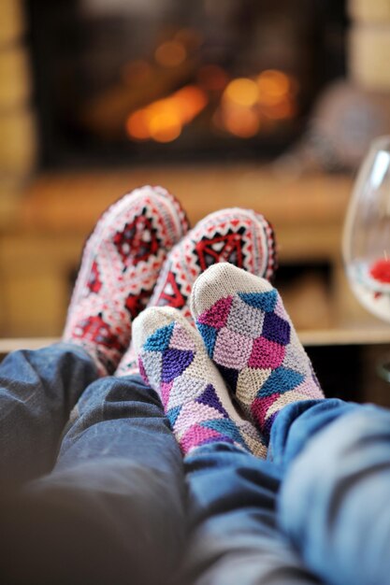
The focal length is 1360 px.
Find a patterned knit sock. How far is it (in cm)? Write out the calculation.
Position in the image: (121, 272)
Edge pixels: (87, 350), (158, 188)
Apparent size = sqrt((158 - 87)**2 + (350 - 188)**2) = 177 px
True size ~ 21.0 cm
Depth = focal length * true size / apparent size = 1360 * 21.0 / 177 = 161.4 cm
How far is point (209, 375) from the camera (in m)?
1.34
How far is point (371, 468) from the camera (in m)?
1.02
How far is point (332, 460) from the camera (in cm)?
101.6
